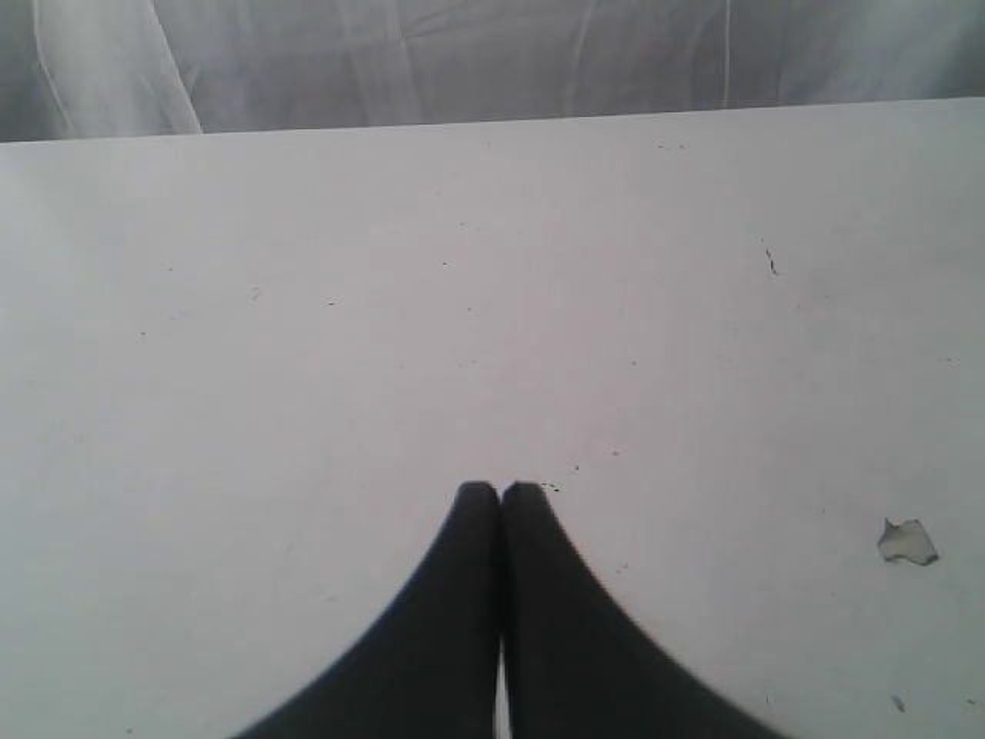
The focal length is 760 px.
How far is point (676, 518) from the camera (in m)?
0.316
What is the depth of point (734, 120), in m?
0.654
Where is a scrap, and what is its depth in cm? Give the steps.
Pixel: (908, 541)
Edges: (878, 540), (933, 543)
Size in pixels = √((933 − 878)² + (543 − 540)²) = 55 px
Actual size ≈ 2.1 cm
Depth = focal length × actual size ÷ size in pixels = 760 × 2.1 ÷ 55 = 29.0 cm
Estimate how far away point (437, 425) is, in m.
0.373
